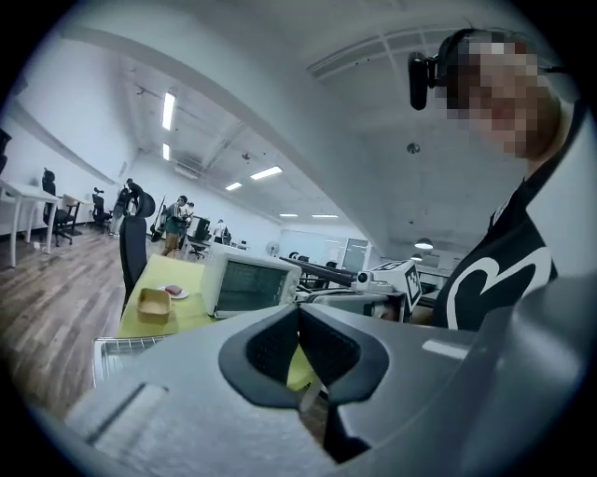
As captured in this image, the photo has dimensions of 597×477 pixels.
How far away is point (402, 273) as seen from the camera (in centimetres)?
17.8

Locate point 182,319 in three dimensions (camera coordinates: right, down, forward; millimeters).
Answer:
(-403, 288, 375)

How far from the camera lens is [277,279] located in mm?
738

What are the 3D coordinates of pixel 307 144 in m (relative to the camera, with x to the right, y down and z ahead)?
(0.125, -1.089, 1.471)

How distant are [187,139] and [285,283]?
497.5cm

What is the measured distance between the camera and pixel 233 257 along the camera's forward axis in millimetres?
494

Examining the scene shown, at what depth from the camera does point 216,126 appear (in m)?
2.565

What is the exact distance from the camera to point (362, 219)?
294.6 centimetres

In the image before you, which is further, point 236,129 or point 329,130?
point 236,129

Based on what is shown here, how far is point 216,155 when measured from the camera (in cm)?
368.1

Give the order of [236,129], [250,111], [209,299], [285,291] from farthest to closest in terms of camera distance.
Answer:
[236,129], [250,111], [285,291], [209,299]

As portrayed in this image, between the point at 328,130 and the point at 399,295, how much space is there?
2.140m

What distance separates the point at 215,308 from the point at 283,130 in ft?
5.109

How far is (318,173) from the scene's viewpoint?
1.736 meters

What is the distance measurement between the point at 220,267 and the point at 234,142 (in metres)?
3.917

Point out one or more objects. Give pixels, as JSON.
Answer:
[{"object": "oven", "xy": [249, 284]}, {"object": "rack", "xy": [118, 348]}]

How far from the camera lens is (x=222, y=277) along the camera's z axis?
0.472m

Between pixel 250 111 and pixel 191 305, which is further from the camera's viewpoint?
pixel 250 111
